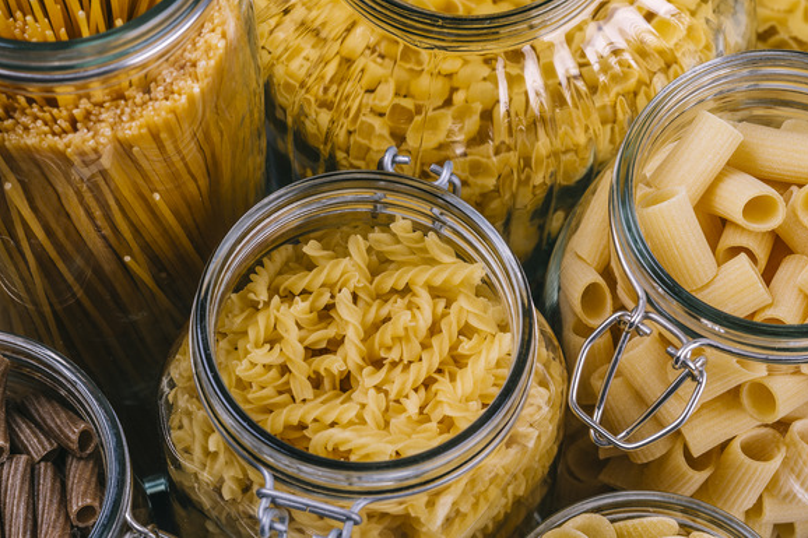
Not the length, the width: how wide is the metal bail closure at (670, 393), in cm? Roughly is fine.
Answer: approximately 4cm
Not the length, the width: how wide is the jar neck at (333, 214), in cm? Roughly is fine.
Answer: approximately 10cm
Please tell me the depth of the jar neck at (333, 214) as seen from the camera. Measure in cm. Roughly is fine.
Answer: approximately 57cm
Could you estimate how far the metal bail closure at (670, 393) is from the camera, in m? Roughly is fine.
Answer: approximately 0.54m
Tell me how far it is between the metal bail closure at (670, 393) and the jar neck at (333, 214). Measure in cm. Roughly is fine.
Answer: approximately 12cm
